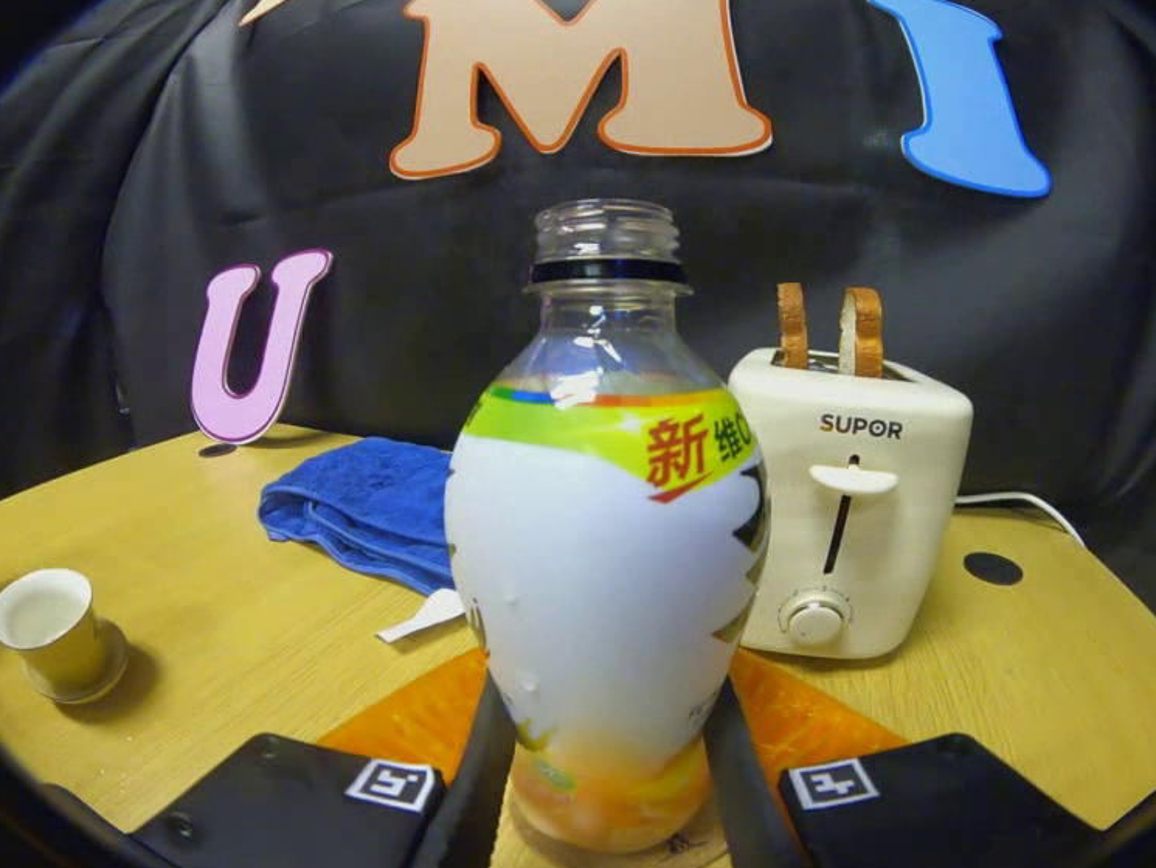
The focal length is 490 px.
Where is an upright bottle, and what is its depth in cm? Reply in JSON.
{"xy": [605, 575], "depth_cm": 7.0}
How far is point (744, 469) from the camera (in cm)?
7.8
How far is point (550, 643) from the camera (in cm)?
7.7
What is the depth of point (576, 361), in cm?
7.9
